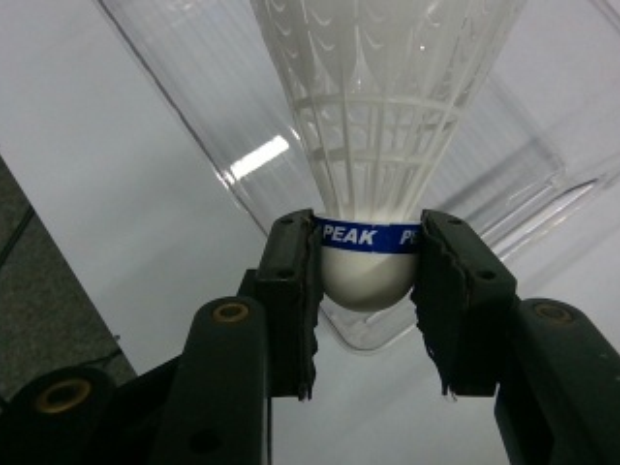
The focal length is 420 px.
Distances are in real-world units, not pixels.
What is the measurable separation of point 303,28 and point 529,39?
212mm

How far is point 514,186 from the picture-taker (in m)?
0.22

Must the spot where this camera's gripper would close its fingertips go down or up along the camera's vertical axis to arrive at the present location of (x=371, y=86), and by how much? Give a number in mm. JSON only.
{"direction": "up", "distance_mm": 35}

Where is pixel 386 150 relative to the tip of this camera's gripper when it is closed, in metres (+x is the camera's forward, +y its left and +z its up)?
(-0.026, -0.001, 0.023)

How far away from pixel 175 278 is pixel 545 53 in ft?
0.78

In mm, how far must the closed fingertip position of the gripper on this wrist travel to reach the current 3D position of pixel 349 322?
107

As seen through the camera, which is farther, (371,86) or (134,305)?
(134,305)

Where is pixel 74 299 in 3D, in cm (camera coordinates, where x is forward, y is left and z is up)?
(83.5, 46.1, -13.1)

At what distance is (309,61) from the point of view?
8.1 cm

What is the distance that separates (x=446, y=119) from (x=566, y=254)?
0.17 meters

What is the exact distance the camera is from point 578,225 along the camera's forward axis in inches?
8.50

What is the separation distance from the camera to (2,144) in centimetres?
22.9

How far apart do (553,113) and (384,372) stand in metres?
0.17

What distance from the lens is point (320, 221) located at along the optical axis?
0.10m

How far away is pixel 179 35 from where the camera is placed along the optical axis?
0.24 metres

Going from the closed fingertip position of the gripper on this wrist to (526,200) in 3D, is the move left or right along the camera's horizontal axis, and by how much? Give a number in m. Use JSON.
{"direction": "right", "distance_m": 0.101}

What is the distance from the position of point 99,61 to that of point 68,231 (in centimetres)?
9.6

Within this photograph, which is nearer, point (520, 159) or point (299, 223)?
point (299, 223)

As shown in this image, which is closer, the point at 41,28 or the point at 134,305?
the point at 134,305

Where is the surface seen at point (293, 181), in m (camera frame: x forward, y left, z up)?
(0.223, 0.008, 0.027)

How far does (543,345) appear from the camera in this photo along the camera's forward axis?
62 millimetres

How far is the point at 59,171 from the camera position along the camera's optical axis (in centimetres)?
22.6

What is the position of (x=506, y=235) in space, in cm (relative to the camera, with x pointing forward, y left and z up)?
(21.6, -10.4, -0.2)

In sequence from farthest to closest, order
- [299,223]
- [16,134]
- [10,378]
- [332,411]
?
[10,378], [16,134], [332,411], [299,223]

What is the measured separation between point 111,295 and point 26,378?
2.573 ft

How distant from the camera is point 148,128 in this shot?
0.23 m

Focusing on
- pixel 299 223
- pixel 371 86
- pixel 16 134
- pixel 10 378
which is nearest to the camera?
pixel 371 86
